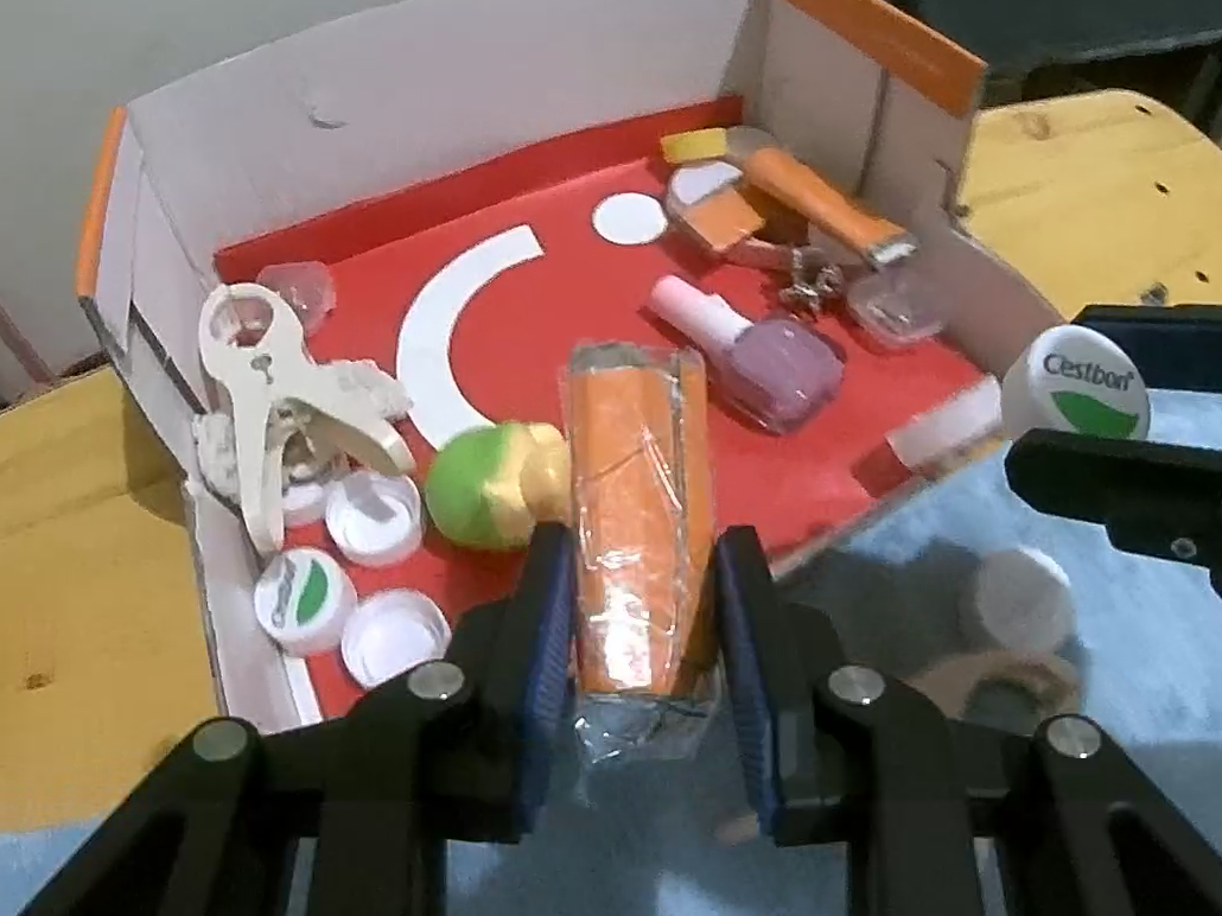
The orange packet lies, in relation to the cream clip, on the right side of it in the image.
Carrying the cream clip to the lilac nail polish bottle means a horizontal move to the right in the frame.
The vertical direction in the picture that takes the lilac nail polish bottle to the open cardboard box at x=452, y=61 is up.
Along the camera's depth axis, the open cardboard box at x=452, y=61 relative to the orange packet is farther.
direction to move the lilac nail polish bottle to reach the open cardboard box at x=452, y=61, left or right: left
the cream clip is the destination; in depth from the camera, the orange packet goes farther
Pushing the lilac nail polish bottle to the orange packet moves it, in depth from the camera, closer
